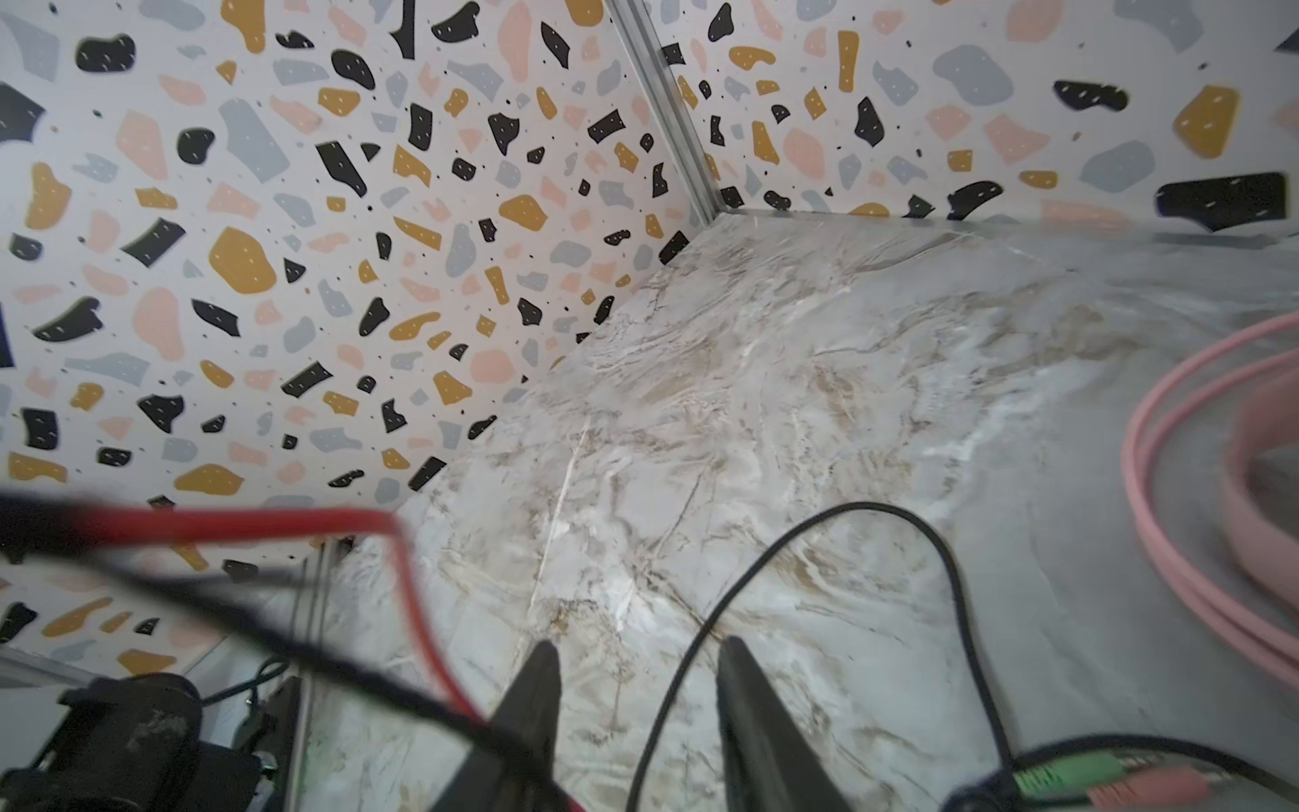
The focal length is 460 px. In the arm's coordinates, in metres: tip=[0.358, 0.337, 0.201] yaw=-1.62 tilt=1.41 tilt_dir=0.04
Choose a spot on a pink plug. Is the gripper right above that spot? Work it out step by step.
Pink plug: at (1152, 785)
Spot straight below the gripper: below the picture
Offset right in the picture ≈ 0.113 m
Offset up in the picture ≈ 0.006 m
Picture right, in the arm's axes = (cos(yaw), sin(yaw)) = (cos(-1.62), sin(-1.62)) = (-0.049, -0.999)
Picture up, in the arm's axes = (-sin(yaw), cos(yaw)) = (0.999, -0.049)
Move = offset right × picture right + offset up × picture up = 0.113 × (-0.049, -0.999) + 0.006 × (0.999, -0.049) = (0.000, -0.113) m
New position = tip + move = (0.358, 0.337) + (0.000, -0.113) = (0.358, 0.224) m
Distance to move = √(0.000² + (-0.113)²) = 0.113 m
Lined up (within 0.02 m)? 0.113 ≥ 0.02, so no
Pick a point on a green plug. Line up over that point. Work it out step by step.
Green plug: at (1054, 777)
Spot straight below the gripper: below the picture
Offset right in the picture ≈ 0.086 m
Offset up in the picture ≈ 0.011 m
Picture right, in the arm's axes = (cos(yaw), sin(yaw)) = (cos(-1.62), sin(-1.62)) = (-0.049, -0.999)
Picture up, in the arm's axes = (-sin(yaw), cos(yaw)) = (0.999, -0.049)
Move = offset right × picture right + offset up × picture up = 0.086 × (-0.049, -0.999) + 0.011 × (0.999, -0.049) = (0.007, -0.086) m
New position = tip + move = (0.358, 0.337) + (0.007, -0.086) = (0.365, 0.251) m
Distance to move = √(0.007² + (-0.086)²) = 0.086 m
Lined up already (within 0.02 m)? 0.086 ≥ 0.02, so no
